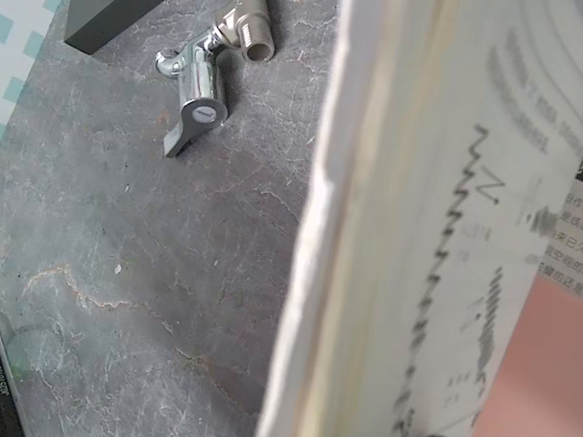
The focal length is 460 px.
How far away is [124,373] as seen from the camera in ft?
1.044

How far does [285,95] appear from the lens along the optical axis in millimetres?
274

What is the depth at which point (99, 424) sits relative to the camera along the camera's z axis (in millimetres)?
325

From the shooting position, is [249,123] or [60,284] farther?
[60,284]

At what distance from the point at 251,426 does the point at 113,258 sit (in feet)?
0.588

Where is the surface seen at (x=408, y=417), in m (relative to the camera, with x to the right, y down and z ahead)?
(0.022, 0.034, 0.082)

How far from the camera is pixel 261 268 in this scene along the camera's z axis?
10.12 inches

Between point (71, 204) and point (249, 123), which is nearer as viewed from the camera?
point (249, 123)

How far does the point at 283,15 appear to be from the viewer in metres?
0.291

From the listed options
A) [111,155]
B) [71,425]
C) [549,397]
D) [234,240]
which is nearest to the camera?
[549,397]

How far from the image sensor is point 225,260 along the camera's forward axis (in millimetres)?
277

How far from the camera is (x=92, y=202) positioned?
0.398 meters

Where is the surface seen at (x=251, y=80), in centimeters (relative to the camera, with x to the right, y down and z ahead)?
(-2.4, -8.3, 29.8)

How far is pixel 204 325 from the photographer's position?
0.909 feet

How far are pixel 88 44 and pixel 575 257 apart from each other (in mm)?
445

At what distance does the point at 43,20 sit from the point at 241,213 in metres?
0.483

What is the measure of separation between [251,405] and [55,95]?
0.402m

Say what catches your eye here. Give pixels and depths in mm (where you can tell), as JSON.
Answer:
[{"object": "book", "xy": [421, 177]}, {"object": "tap", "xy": [208, 55], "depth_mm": 304}]
